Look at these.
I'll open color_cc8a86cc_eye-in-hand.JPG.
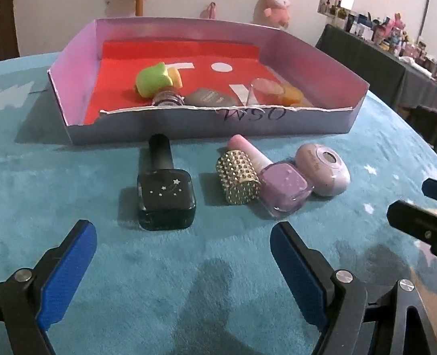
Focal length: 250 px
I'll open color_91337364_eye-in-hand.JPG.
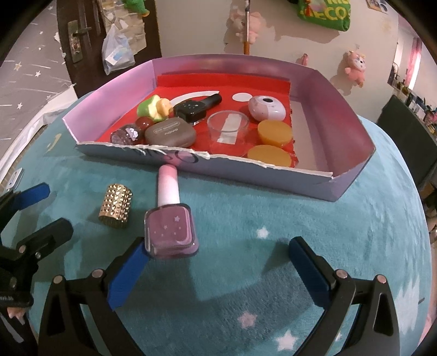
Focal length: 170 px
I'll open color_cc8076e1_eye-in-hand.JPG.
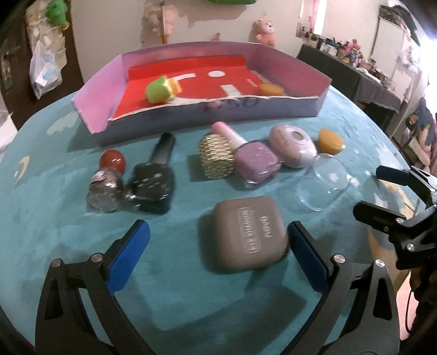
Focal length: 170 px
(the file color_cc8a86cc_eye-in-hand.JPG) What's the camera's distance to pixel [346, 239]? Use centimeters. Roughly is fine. Roughly 17 cm.
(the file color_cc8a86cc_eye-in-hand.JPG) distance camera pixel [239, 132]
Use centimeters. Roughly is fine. Roughly 22 cm.
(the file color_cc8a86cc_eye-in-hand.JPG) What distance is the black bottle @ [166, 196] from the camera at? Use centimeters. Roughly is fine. Roughly 14 cm.
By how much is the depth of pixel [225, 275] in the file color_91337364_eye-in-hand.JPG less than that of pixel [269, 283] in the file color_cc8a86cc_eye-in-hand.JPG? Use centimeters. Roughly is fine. 3 cm.
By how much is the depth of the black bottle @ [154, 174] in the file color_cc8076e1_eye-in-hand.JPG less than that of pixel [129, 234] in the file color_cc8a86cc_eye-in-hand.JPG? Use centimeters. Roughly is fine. 2 cm.
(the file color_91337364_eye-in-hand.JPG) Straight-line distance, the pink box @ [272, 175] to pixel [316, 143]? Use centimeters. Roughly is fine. Roughly 11 cm.
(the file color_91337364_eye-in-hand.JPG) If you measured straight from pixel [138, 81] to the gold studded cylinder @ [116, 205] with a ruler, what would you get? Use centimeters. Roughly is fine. Roughly 25 cm.
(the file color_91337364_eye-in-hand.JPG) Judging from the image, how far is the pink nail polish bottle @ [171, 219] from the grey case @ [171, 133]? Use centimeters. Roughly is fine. Roughly 9 cm.
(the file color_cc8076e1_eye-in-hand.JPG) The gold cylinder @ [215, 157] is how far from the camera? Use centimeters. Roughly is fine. Roughly 13 cm.
